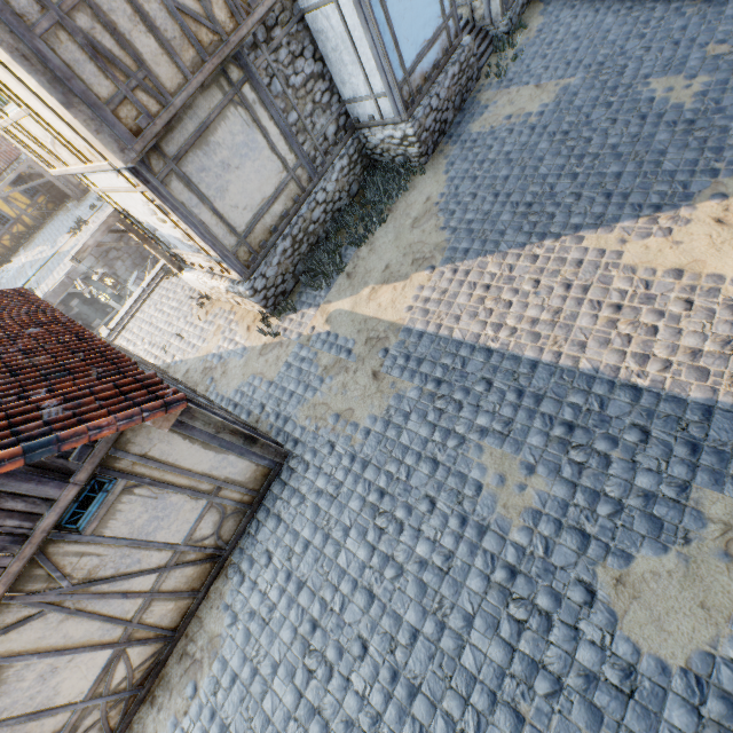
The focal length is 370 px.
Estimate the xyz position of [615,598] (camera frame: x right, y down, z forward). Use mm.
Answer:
(2682, 2497, 3945)

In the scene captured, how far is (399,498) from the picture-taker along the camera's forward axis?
17.9 feet

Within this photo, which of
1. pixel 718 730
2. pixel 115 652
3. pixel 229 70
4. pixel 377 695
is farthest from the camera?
pixel 229 70

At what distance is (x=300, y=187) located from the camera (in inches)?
337

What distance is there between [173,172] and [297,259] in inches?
120

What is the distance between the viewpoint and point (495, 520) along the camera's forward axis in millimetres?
4781

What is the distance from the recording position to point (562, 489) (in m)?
4.62

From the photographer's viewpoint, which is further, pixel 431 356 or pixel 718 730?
pixel 431 356

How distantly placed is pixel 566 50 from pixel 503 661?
40.3 ft

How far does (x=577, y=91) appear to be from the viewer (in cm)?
796

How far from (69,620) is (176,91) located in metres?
7.54

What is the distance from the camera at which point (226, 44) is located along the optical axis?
6.00m

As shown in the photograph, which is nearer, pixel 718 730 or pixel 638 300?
pixel 718 730

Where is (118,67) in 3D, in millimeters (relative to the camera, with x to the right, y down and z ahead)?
(-3444, -4159, 5090)

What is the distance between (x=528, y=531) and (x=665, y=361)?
286 cm

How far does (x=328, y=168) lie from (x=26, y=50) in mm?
5645

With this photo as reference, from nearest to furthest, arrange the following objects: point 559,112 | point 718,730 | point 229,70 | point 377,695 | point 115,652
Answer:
point 718,730 → point 377,695 → point 115,652 → point 229,70 → point 559,112

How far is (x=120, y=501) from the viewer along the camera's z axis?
15.1ft

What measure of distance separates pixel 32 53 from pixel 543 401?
7.94 m

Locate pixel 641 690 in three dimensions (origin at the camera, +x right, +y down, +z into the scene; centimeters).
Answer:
(268, 315, 356)

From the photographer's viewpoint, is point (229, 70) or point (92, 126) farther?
point (229, 70)

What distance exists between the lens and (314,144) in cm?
853

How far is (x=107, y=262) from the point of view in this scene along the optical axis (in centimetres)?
1777
